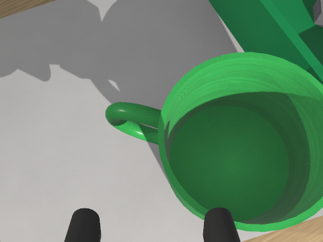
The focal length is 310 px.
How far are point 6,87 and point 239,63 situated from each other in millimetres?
185

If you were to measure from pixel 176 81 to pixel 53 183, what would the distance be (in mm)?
118

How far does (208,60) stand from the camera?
0.158 metres

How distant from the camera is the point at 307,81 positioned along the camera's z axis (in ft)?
0.504

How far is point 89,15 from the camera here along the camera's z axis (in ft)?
0.856

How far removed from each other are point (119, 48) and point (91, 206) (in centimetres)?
12.4

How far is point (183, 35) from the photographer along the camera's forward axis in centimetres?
24.9

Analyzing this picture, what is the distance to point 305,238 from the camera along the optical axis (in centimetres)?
20.3

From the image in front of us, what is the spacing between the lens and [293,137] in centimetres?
19.8

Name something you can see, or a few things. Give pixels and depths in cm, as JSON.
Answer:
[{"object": "mug", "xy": [245, 140], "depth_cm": 21.7}]

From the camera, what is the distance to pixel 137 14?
0.258m

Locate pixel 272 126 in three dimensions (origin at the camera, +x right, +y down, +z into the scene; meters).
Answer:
(0.076, 0.004, 0.219)

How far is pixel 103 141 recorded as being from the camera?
0.228m

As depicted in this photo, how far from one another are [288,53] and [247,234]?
0.380 feet

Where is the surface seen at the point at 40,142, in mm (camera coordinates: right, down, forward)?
(-91, 16, 230)
